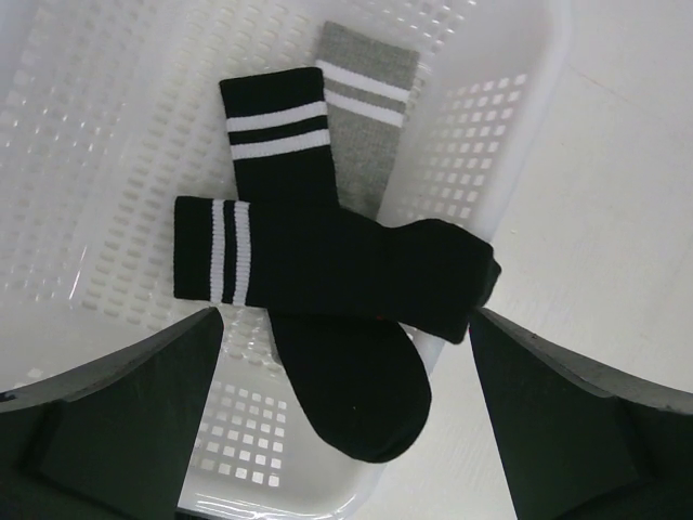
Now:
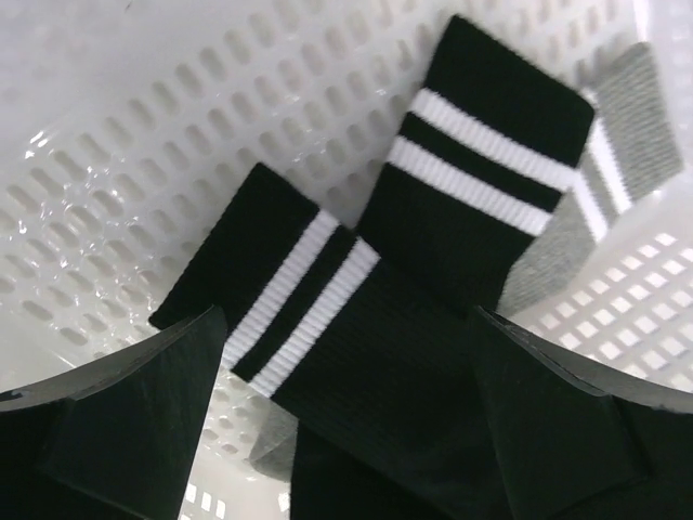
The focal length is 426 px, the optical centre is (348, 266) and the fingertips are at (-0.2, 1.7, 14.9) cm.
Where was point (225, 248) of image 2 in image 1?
[185, 242]
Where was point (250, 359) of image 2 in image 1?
[226, 290]
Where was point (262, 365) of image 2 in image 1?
[233, 291]
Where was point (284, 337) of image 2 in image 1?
[234, 269]
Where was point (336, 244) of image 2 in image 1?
[227, 210]
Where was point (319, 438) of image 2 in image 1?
[285, 315]
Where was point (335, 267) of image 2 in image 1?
[233, 220]
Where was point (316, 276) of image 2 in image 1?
[229, 230]
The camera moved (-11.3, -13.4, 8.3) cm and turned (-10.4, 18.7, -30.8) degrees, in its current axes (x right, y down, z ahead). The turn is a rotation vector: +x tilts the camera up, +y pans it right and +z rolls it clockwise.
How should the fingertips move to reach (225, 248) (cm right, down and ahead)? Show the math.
Same point in image 1: (185, 242)
Lens distortion: small
Corrected for the turn = (185, 242) rotated by (10.4, -18.7, 30.8) degrees = (60, 8)
Shift in y = 8 - 248 = -240 px
Pixels from centre = 8 - 266 = -258 px
Depth = (focal length × move down - pixels from centre × move ahead) / shift = (426 × (-13.4) - (-258) × 8.3) / (-240) = (-5708.4 - (-2141.4)) / (-240) = -3567 / (-240) = 14.9 cm
Right of the camera = (x - centre x) × depth / focal length = (225 - 348) × 14.9 / 426 = -4.3 cm
Down from the camera = (y - centre y) × depth / focal length = (248 - 266) × 14.9 / 426 = -0.6 cm
Offset = (right, down, depth) - fingertips = (-4.3, -0.6, 14.9) - (-0.2, 1.7, 14.9) = (-4.1, -2.3, 0.0) cm
Would the fingertips close on that exact spot? no
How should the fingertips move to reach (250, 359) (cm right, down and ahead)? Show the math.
Same point in image 1: (226, 290)
Lens distortion: small
Corrected for the turn = (226, 290) rotated by (10.4, -18.7, 30.8) degrees = (84, 93)
Shift in y = 93 - 359 = -266 px
Pixels from centre = 93 - 266 = -173 px
Depth = (focal length × move down - pixels from centre × move ahead) / shift = (426 × (-13.4) - (-173) × 8.3) / (-266) = (-5708.4 - (-1435.9)) / (-266) = -4272.5 / (-266) = 16.1 cm
Right of the camera = (x - centre x) × depth / focal length = (250 - 348) × 16.1 / 426 = -3.7 cm
Down from the camera = (y - centre y) × depth / focal length = (359 - 266) × 16.1 / 426 = 3.5 cm
Offset = (right, down, depth) - fingertips = (-3.7, 3.5, 16.1) - (-0.2, 1.7, 14.9) = (-3.5, 1.8, 1.2) cm
Would the fingertips close on that exact spot? no
